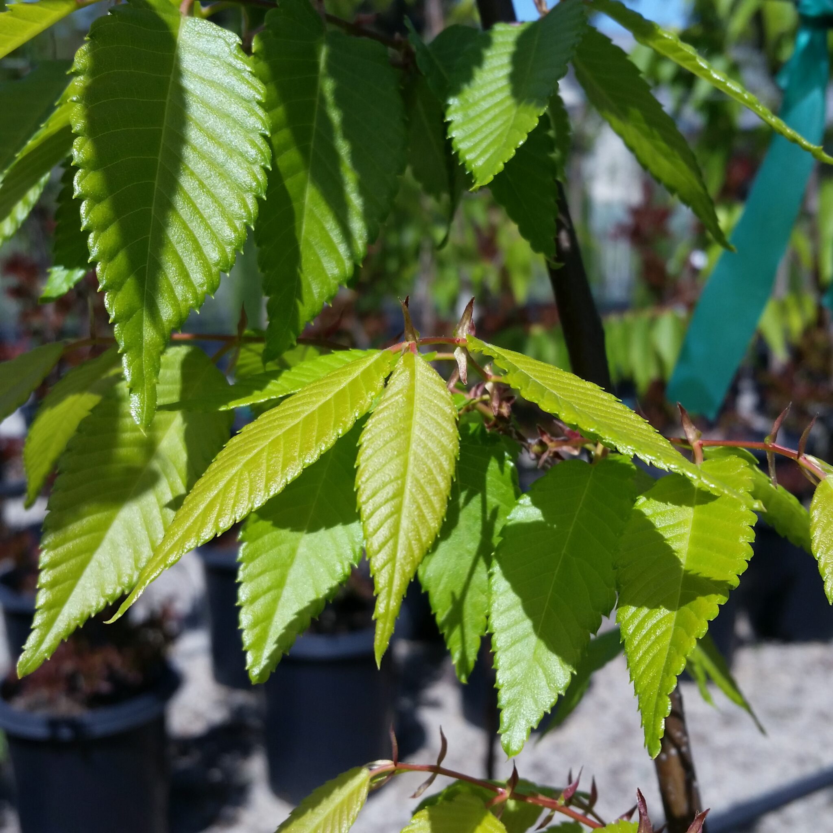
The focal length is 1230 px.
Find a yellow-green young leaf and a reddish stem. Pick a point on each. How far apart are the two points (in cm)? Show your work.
Yellow-green young leaf: at (117, 499), depth ≈ 26.7 cm
Reddish stem: at (492, 788), depth ≈ 28.4 cm
Offset in the image plane ≈ 10.7 cm
Depth offset = 28.4 − 26.7 = 1.7 cm
Distance = √(offset in the image plane² + depth offset²) = √(10.7² + 1.7²) = 10.8 cm
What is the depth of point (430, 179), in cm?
31.8
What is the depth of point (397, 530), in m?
0.215
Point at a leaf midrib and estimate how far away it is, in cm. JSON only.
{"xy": [154, 212], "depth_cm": 23.7}
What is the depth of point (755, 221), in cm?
40.5
